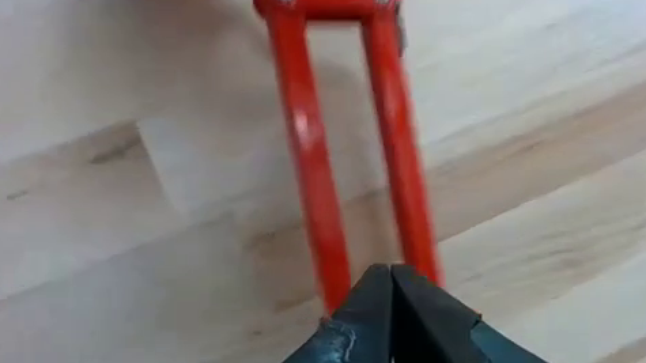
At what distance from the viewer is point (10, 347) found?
157 millimetres

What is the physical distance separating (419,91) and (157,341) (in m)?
0.144

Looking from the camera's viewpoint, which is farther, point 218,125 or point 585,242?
point 585,242

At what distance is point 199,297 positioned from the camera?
0.167 metres

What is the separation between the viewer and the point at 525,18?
0.199 m

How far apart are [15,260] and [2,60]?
0.071 m

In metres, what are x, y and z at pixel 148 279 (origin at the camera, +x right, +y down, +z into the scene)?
(-0.064, 0.036, 0.165)

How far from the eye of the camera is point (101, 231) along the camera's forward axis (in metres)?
0.164

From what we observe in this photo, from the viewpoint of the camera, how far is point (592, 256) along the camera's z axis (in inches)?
7.65

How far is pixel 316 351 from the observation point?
6.3 centimetres

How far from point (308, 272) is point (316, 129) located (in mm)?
68

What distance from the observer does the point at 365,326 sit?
7.0 centimetres

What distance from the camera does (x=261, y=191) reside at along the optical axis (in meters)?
0.174

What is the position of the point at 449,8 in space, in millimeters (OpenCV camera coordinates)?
(55, -75, 193)

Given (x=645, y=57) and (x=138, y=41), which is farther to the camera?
(x=645, y=57)

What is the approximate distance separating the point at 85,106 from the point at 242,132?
5.6 centimetres

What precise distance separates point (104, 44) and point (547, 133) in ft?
0.613

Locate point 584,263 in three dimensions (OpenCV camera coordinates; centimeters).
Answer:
(12.1, 3.8, 19.3)

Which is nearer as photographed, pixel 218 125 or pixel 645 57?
pixel 218 125

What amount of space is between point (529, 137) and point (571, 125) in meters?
0.023

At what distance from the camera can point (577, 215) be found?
7.67 inches
